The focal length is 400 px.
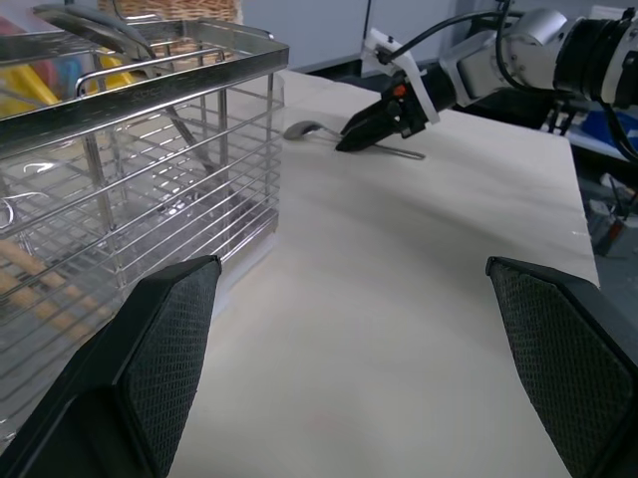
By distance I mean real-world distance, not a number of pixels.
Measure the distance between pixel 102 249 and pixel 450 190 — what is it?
0.334 metres

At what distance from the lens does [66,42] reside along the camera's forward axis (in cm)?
18.7

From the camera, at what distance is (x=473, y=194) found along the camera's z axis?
0.405 metres

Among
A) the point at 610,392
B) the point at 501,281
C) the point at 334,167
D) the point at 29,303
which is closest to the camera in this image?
the point at 610,392

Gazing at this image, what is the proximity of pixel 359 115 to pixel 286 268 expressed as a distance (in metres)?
0.246

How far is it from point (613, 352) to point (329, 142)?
436mm

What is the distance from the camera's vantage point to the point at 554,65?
1.092ft

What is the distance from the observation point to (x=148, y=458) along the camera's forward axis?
0.063 m

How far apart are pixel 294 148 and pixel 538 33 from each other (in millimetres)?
254

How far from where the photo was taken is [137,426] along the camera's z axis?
0.197 feet

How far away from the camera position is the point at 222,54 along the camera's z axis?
0.799ft

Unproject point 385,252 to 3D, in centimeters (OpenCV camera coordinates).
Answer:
(5.2, 0.8, 31.0)

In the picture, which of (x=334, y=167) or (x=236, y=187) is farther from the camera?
(x=334, y=167)

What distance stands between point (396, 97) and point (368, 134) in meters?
0.049

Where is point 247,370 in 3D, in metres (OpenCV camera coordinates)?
(-0.038, 0.070, 0.212)

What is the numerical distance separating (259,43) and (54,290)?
0.169 metres

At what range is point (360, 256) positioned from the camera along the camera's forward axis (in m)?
0.303

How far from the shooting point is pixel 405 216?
356mm

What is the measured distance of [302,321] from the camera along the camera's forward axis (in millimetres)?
245

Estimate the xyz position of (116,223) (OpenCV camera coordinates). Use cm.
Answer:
(-9.0, -0.8, 17.4)

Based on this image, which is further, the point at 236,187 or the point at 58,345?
the point at 236,187

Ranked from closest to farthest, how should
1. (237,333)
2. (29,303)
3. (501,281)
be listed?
1. (501,281)
2. (29,303)
3. (237,333)

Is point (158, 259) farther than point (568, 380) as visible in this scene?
Yes
